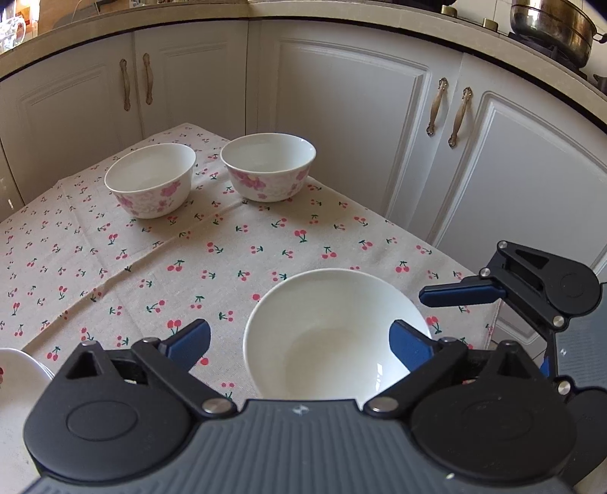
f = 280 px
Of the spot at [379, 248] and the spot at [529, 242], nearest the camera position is the spot at [379, 248].
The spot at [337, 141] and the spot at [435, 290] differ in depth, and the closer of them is the spot at [435, 290].
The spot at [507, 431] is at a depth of 3.8 cm.
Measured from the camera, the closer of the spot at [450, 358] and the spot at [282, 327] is the spot at [450, 358].
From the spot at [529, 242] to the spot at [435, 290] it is 55.0 cm.
